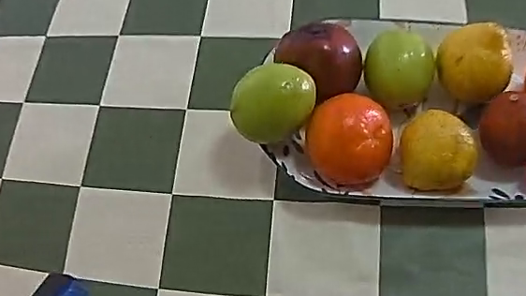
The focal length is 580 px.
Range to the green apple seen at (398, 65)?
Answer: approx. 16.3 inches
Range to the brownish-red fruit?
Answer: approx. 15.1 inches
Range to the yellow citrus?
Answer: approx. 16.1 inches
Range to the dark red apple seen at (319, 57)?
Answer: approx. 16.0 inches
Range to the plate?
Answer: approx. 15.6 inches
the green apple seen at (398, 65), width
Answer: approx. 2.1 inches
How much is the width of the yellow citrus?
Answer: approx. 2.3 inches
